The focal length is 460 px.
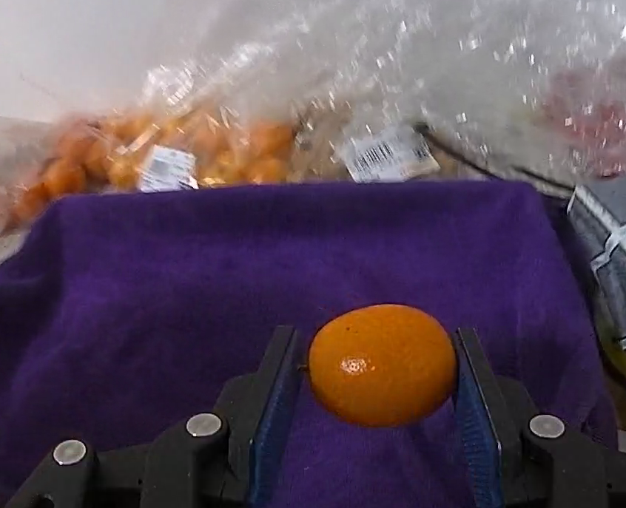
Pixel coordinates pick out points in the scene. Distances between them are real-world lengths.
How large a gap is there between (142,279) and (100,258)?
4.4 cm

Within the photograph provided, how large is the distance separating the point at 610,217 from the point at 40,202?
1.330ft

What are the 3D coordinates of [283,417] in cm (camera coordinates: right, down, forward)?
(-0.7, 3.5, 9.3)

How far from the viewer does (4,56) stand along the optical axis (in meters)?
0.390

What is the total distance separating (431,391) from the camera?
102 millimetres

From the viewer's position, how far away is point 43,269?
10.95 inches

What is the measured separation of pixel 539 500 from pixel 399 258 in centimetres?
18.6

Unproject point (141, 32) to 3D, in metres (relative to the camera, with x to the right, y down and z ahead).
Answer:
(-0.161, -0.194, 0.355)

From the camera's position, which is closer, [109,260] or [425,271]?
[425,271]

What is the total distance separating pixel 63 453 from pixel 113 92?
0.409 meters

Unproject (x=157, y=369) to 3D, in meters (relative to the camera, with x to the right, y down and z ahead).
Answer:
(-0.083, 0.061, 0.226)

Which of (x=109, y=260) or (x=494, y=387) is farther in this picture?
(x=109, y=260)

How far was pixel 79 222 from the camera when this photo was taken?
0.295 m

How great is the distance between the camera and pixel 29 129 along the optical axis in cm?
32.4

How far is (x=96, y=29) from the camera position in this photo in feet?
1.175

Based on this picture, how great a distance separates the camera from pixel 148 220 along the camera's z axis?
0.935 ft

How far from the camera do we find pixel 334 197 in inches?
9.96

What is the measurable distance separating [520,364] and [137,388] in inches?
7.37

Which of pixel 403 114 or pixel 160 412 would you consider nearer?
pixel 160 412

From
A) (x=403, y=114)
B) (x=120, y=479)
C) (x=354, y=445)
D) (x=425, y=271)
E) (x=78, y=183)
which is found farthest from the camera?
(x=78, y=183)

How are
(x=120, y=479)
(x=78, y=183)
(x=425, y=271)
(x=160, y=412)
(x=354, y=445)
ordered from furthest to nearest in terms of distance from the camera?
(x=78, y=183), (x=425, y=271), (x=160, y=412), (x=354, y=445), (x=120, y=479)

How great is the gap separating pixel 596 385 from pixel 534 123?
184 millimetres

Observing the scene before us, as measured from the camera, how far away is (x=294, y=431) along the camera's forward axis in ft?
0.624
